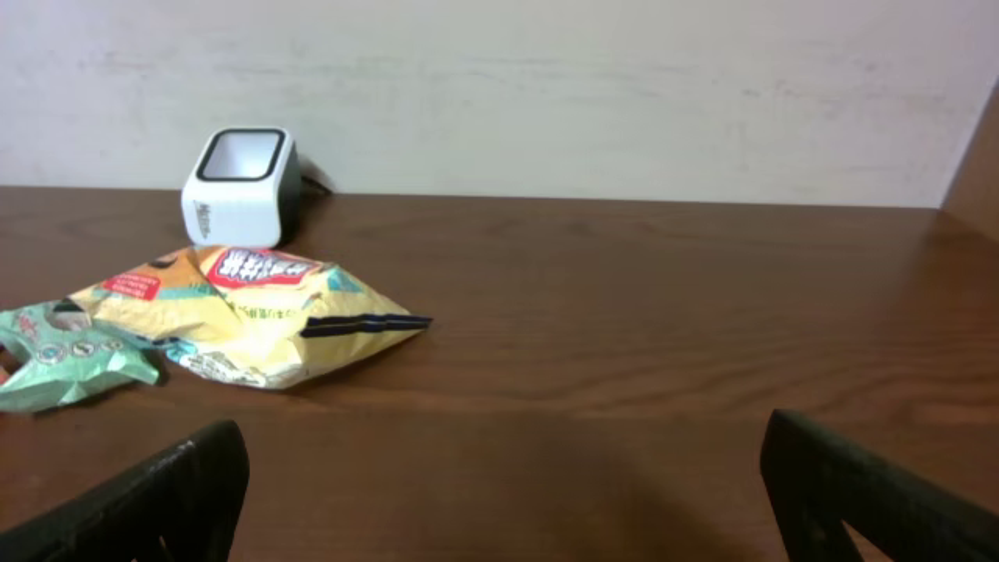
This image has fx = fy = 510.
the white-and-yellow plastic snack bag seen at (261, 317) - width:
9.4 cm
sensor-to-white-and-yellow plastic snack bag seen at (261, 317) distance:
32.6 cm
true length of the white-and-yellow plastic snack bag seen at (261, 317):
22.3 cm
